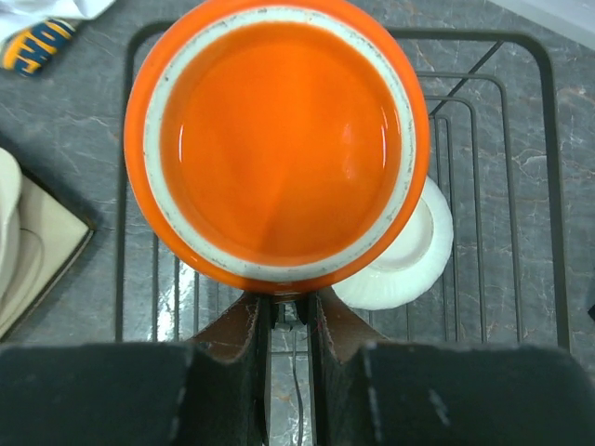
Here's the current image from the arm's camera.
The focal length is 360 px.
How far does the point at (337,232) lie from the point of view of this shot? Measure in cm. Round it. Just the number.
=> 10
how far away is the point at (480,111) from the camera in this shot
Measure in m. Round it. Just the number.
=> 0.33
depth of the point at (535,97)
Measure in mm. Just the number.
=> 334
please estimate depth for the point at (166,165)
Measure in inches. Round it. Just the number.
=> 4
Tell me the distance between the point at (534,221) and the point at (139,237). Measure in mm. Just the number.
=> 346
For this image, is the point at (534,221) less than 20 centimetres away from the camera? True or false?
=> false
